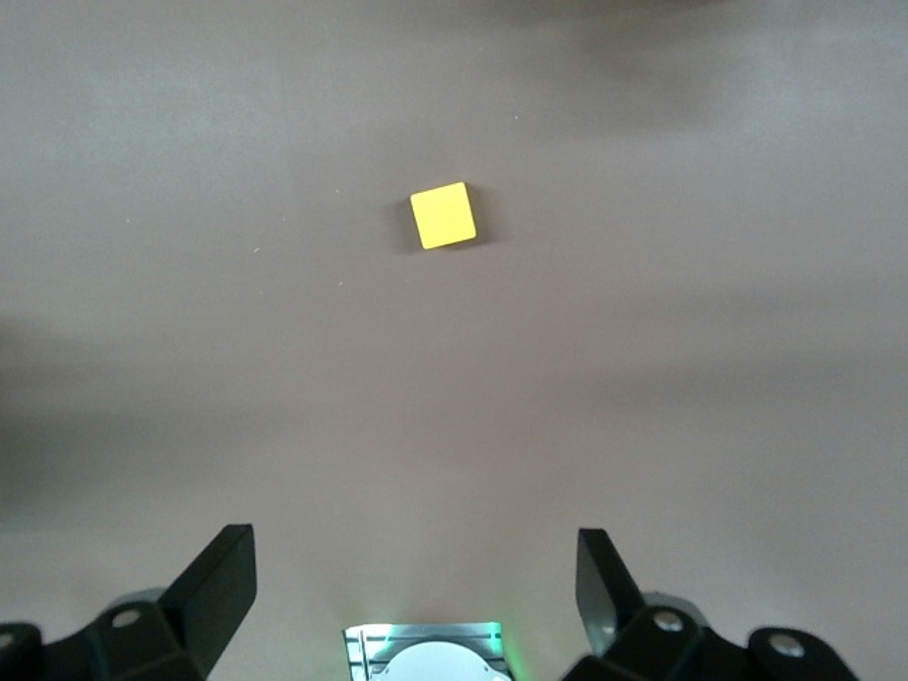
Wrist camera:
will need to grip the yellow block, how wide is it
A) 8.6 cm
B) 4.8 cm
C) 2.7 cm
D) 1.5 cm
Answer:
B
